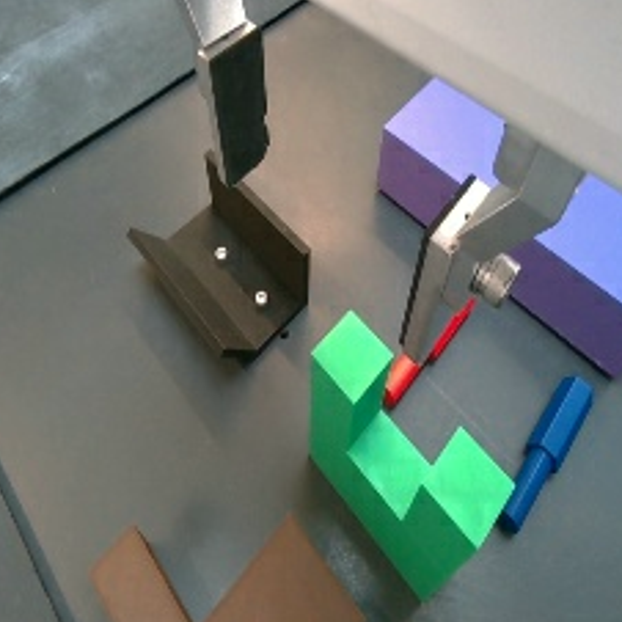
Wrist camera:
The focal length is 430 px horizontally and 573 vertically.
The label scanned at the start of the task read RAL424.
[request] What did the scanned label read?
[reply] The scanned label read RAL424.
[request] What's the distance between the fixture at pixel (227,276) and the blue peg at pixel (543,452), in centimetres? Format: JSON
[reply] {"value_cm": 25.5}
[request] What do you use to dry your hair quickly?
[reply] A hair dryer
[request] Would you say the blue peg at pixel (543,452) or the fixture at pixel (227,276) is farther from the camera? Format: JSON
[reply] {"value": "fixture"}
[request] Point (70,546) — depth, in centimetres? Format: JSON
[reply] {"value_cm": 26.8}
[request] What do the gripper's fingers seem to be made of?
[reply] They look like metal with dark pads on the gripping faces.
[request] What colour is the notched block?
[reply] The notched block is green.
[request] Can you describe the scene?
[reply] Several coloured objects sit on a dark grey surface beneath a gripper with two metal fingers. There is a notched block, a long box-like block, a dark bracket and a couple of slim pieces. Parts of brown shapes show at the bottom edge.
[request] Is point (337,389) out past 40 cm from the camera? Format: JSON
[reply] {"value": false}
